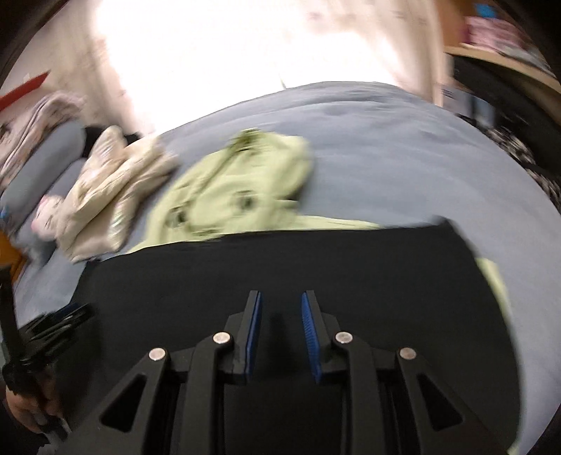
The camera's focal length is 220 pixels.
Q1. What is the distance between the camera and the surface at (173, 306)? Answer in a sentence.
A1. The picture puts the surface at (173, 306) at a depth of 17.0 centimeters.

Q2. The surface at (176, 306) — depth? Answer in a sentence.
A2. The distance from the camera to the surface at (176, 306) is 16.9 centimeters.

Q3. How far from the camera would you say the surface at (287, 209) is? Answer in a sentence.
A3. The picture puts the surface at (287, 209) at a depth of 24.1 centimeters.

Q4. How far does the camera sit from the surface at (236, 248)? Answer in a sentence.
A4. The range from the camera to the surface at (236, 248) is 20.3 centimeters.

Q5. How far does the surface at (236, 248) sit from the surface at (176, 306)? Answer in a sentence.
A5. The estimated distance from the surface at (236, 248) to the surface at (176, 306) is 7.9 centimeters.

